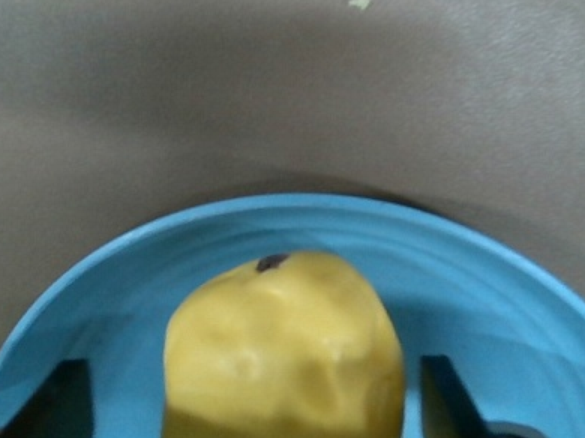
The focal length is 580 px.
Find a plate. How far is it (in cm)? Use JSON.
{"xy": [536, 354], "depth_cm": 14.8}
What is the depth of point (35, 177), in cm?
16.8
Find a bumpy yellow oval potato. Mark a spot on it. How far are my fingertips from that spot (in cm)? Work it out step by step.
Where the fingertips would meet: at (256, 372), depth ~ 16.4 cm
Bumpy yellow oval potato: at (285, 368), depth ~ 12.0 cm
Ahead = object depth - fingertip depth = 12.0 - 16.4 = -4.4 cm
Right of the fingertips ~ 0.9 cm
Down from the fingertips ~ -1.7 cm
Distance = sqrt(ahead**2 + right**2 + down**2) = sqrt((-4.4)**2 + 0.9**2 + (-1.7)**2) = 4.8 cm
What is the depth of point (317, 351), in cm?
12.0
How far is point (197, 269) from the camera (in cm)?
15.5
